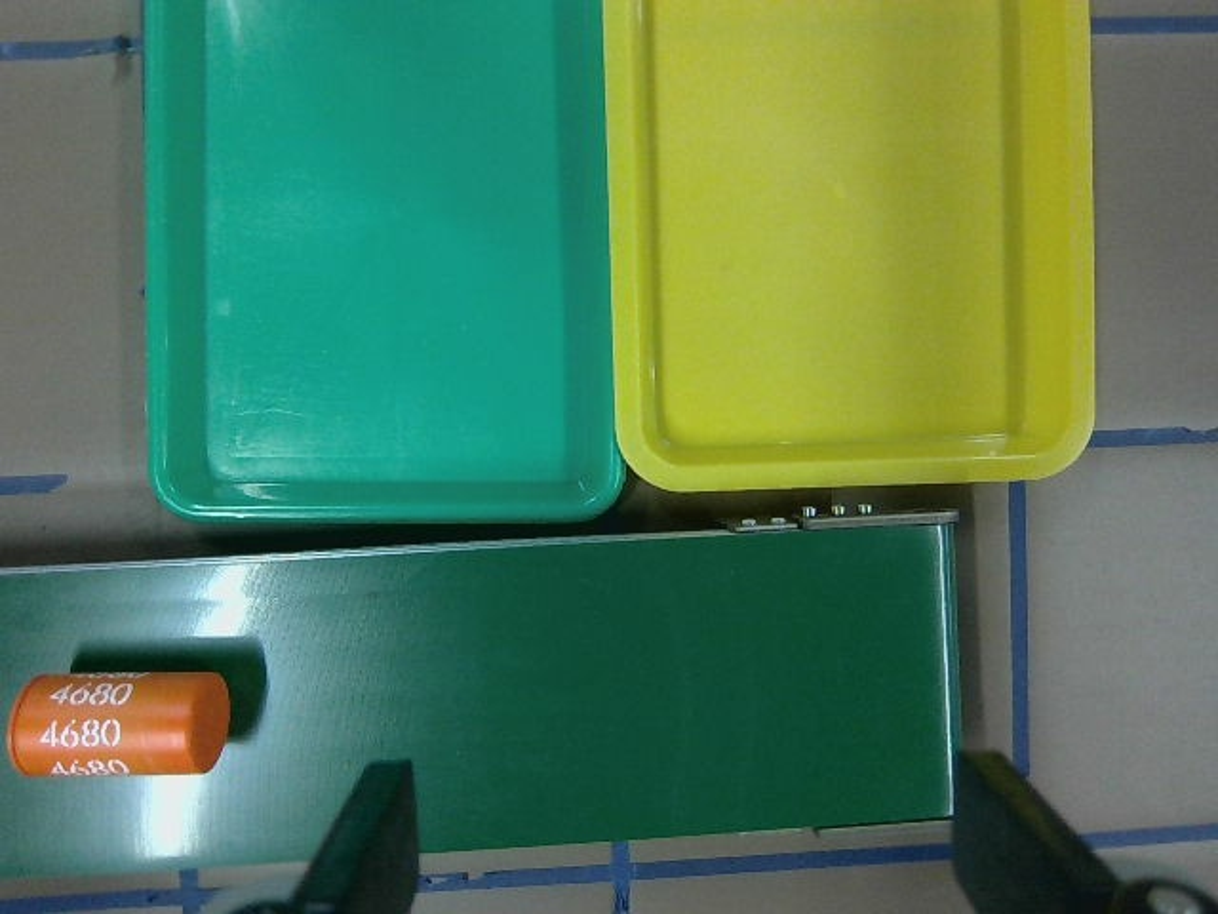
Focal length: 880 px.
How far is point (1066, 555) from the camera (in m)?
0.52
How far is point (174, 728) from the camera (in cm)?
40.2
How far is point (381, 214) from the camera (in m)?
0.49
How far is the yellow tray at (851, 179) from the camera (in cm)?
48.5
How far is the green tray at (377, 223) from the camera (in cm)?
47.0
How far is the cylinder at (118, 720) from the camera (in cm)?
40.1
